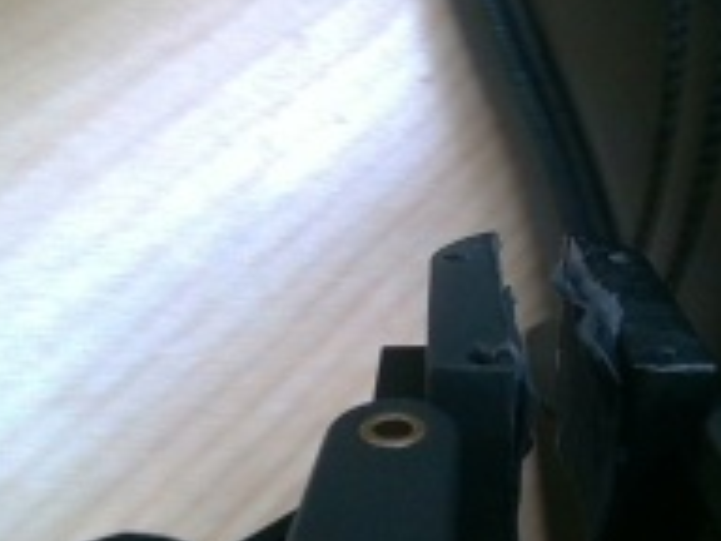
For this photo, is the spot at (411, 433) or the spot at (700, 144) closer to the camera? the spot at (411, 433)
Please estimate how far the spot at (399, 122) lies from the spot at (591, 46). (in cm) about 4.2 centimetres
What's the depth to the spot at (65, 512), in cm? about 12.8 centimetres
Estimate depth: the spot at (621, 298). (in cm) about 8.7 centimetres
Is the spot at (399, 122) further away from the camera than the spot at (294, 527)? yes
dist the spot at (700, 144) to the spot at (621, 298), in cm? about 2.4 centimetres
